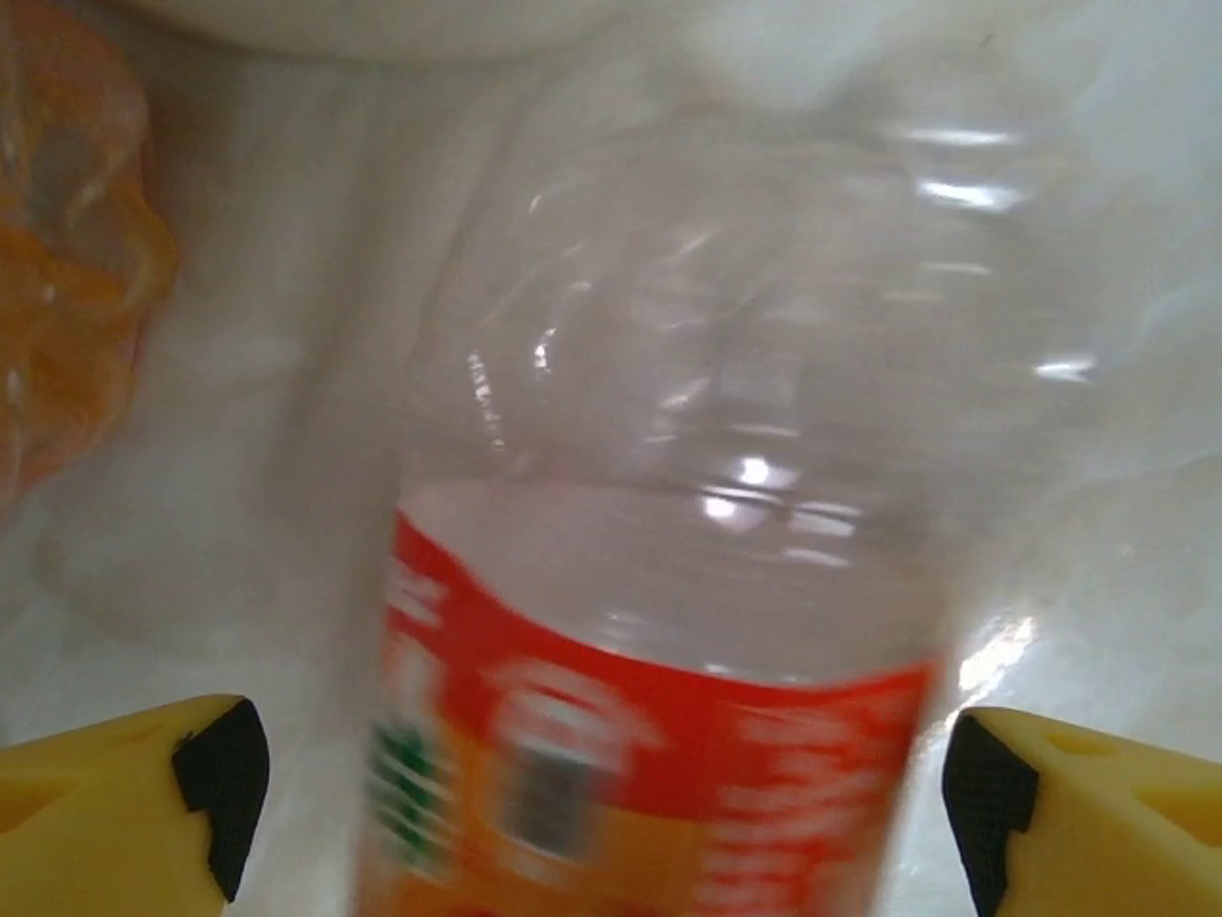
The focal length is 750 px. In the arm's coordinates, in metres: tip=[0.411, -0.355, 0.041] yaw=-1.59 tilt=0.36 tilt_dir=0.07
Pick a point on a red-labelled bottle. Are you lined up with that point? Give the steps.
Red-labelled bottle: at (669, 572)
Where the gripper would land: (609, 676)
Error right in the picture ≈ 0.009 m
Error up in the picture ≈ 0.017 m
Picture right, in the arm's axes = (cos(yaw), sin(yaw)) = (cos(-1.59), sin(-1.59)) = (-0.019, -1.000)
Picture up, in the arm's axes = (-sin(yaw), cos(yaw)) = (1.000, -0.019)
Move = error right · picture right + error up · picture up = 0.009 · (-0.019, -1.000) + 0.017 · (1.000, -0.019) = (0.017, -0.009) m
Target = tip + move = (0.411, -0.355) + (0.017, -0.009) = (0.428, -0.364) m
Distance to move = √(0.017² + (-0.009)²) = 0.019 m
Lined up (within 0.02 m)? 0.019 < 0.02, so yes
